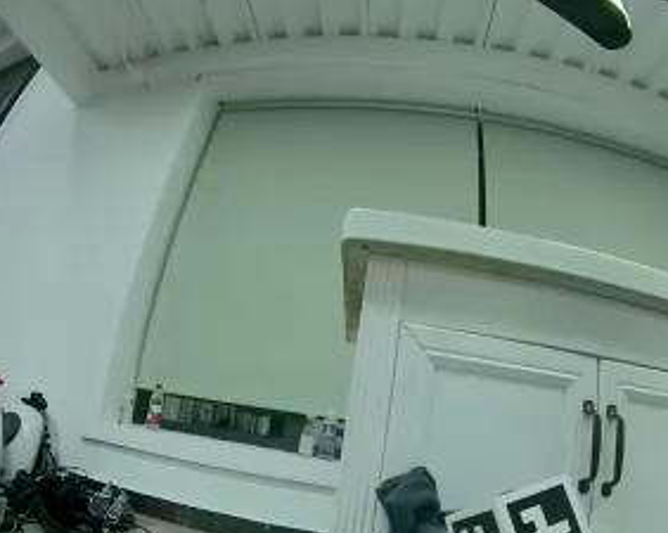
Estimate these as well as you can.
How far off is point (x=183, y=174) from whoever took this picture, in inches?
Looks like 85.8 in.
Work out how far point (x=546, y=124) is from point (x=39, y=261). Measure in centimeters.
approx 326.1 cm
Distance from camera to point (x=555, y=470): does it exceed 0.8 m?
no
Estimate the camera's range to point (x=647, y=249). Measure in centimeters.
175.8 cm or so.
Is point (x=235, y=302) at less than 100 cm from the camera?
no
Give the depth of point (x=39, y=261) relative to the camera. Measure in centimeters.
189.9 cm or so.
